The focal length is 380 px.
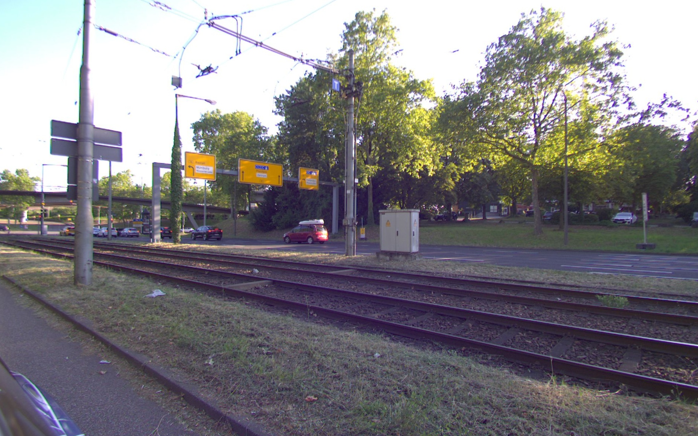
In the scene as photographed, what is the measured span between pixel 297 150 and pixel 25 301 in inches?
1565

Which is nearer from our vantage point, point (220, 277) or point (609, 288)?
point (609, 288)

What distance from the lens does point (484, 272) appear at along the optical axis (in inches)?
414

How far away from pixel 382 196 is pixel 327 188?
22.9ft

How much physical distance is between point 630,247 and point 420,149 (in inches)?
765

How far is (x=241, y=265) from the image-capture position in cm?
1364

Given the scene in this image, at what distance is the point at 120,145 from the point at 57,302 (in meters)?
4.02

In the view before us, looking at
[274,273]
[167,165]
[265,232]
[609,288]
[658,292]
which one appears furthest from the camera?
[265,232]

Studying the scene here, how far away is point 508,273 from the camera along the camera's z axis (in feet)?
33.4

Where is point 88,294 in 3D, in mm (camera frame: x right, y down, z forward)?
(-4986, 1428, 7133)

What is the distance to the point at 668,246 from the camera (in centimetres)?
2225

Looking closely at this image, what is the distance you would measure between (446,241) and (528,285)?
22831 millimetres

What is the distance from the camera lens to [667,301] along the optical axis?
7.05 meters

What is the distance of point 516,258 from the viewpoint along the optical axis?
1783 cm

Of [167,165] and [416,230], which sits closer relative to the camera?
[416,230]

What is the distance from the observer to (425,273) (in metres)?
11.2

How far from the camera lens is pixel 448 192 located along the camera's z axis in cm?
4208

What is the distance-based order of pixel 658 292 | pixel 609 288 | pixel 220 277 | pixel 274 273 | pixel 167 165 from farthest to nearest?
pixel 167 165
pixel 274 273
pixel 220 277
pixel 609 288
pixel 658 292

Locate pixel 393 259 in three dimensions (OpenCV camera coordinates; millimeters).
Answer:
(1562, 1429, 13165)

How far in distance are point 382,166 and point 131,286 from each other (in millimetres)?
40231

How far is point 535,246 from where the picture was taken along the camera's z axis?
1013 inches

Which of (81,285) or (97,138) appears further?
(97,138)

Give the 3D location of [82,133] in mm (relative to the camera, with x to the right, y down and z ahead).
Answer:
(-5844, -1798, 8139)
